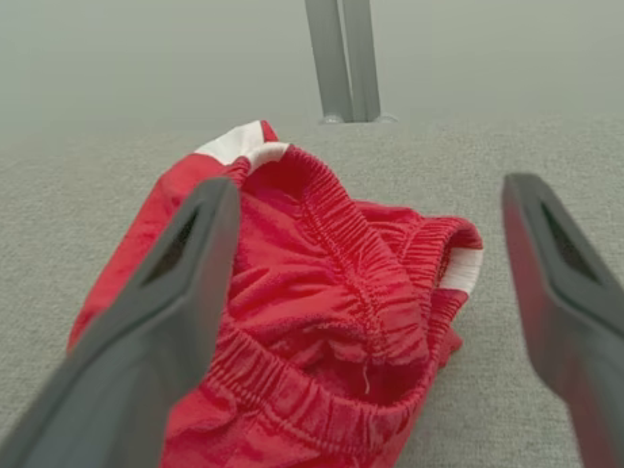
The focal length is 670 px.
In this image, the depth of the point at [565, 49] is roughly 719 mm.
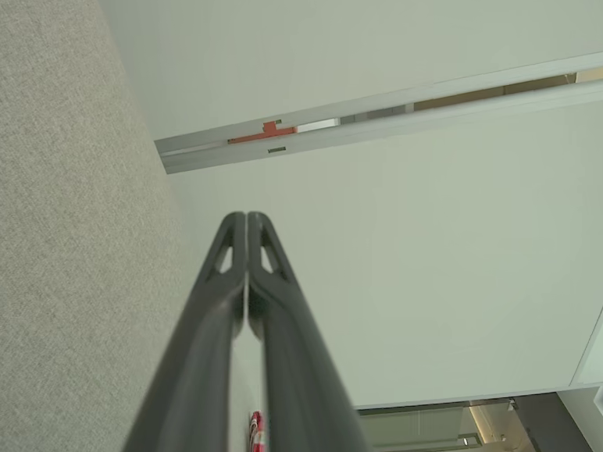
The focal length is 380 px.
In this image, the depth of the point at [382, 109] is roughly 738 mm.
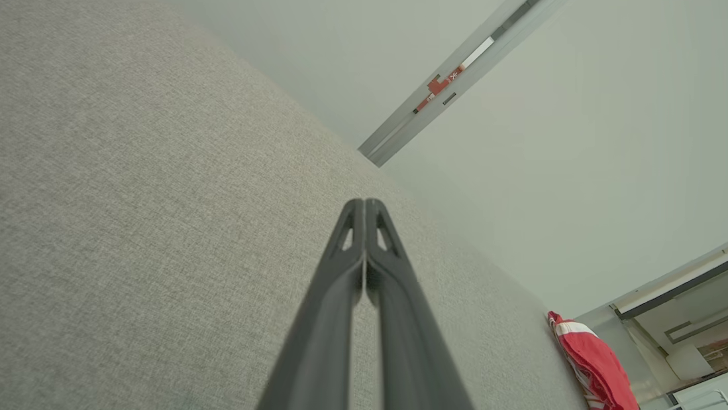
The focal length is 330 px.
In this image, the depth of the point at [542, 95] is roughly 717 mm.
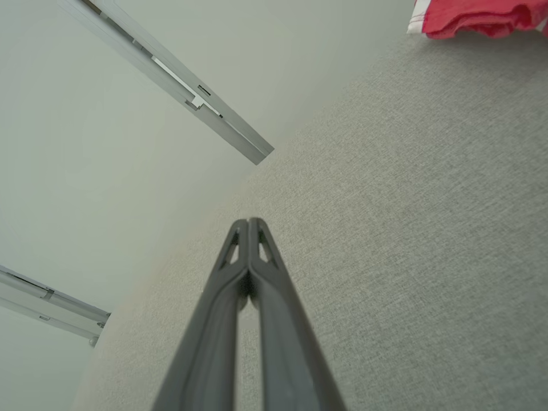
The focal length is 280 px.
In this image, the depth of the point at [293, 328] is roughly 63 mm.
